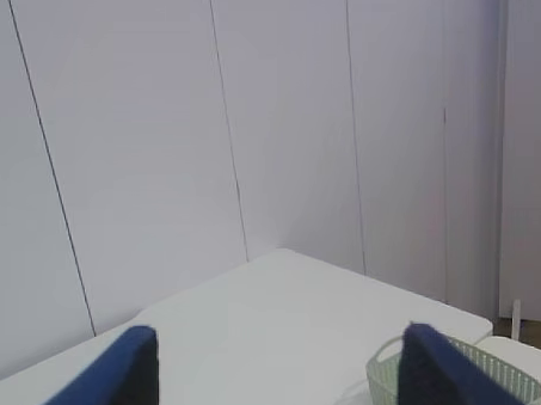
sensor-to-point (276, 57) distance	1.35 m
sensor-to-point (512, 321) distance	2.14 m
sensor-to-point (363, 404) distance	0.89 m
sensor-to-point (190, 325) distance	1.17 m
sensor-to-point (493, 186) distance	2.05 m
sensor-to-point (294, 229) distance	1.50 m
